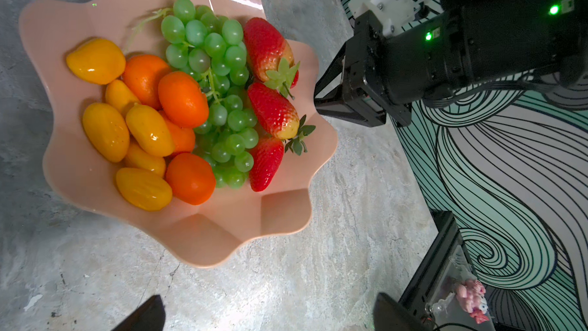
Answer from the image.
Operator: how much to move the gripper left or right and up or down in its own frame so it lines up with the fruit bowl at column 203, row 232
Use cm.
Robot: 5 cm to the left / 3 cm down.
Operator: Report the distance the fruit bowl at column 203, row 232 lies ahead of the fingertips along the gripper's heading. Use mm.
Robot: Roughly 78 mm.
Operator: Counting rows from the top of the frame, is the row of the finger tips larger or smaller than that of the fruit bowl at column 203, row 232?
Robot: Larger.
